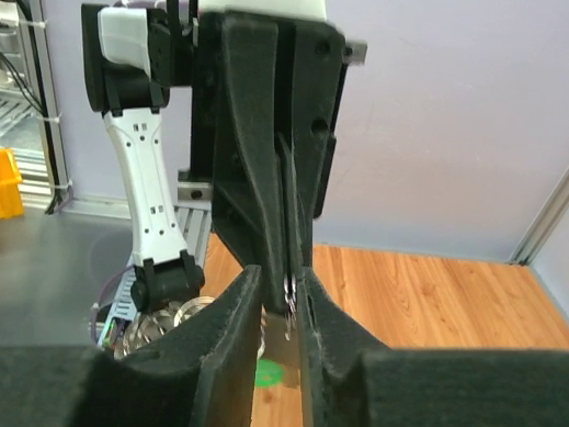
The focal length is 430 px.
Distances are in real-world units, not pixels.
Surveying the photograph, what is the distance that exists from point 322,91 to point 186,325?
4.83 inches

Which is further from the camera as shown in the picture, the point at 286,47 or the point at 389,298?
the point at 389,298

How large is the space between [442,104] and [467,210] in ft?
0.854

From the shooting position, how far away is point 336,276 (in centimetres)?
81.2

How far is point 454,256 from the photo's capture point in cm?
99.0

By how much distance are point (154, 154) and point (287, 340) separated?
0.435 metres

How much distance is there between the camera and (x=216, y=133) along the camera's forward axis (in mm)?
196

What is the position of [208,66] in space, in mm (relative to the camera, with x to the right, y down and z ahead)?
(-33, -64, 187)

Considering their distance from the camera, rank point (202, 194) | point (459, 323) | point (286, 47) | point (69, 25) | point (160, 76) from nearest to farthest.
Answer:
point (286, 47), point (202, 194), point (160, 76), point (69, 25), point (459, 323)

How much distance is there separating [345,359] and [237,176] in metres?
0.143

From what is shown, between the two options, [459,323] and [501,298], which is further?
[501,298]

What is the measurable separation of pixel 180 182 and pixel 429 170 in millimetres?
726

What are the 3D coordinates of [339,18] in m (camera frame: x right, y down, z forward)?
(0.089, -0.316, 0.691)

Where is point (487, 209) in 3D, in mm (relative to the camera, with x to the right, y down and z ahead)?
(443, -10, 914)

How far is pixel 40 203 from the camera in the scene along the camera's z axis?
0.829 metres

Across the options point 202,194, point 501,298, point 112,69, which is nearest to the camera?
point 202,194

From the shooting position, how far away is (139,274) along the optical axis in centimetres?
54.8

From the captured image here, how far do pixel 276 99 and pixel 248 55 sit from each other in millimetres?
22

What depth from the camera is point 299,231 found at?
172 mm

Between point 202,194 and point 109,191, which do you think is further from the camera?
point 109,191

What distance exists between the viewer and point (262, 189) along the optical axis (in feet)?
0.566

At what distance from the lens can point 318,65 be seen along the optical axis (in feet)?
0.589

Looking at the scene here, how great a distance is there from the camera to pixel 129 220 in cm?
84.1
